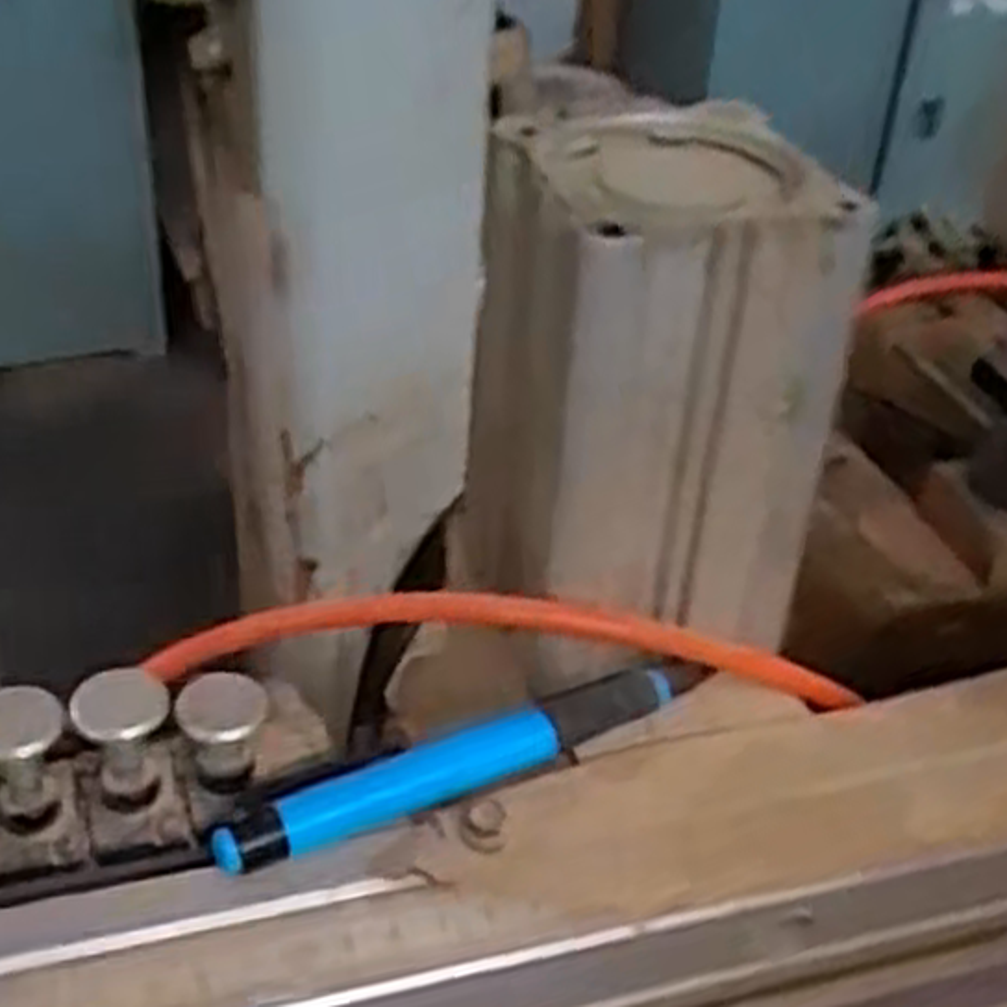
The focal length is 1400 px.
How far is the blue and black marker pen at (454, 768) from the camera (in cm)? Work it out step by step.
Edges: (210, 854), (702, 673)
Physical size across the line of sight ≈ 11.7 cm
Size in the image = √((702 - 210)² + (854 - 673)²) = 524 px
Depth = focal length · physical size / size in the image = 1400 · 11.7 / 524 = 31.3 cm
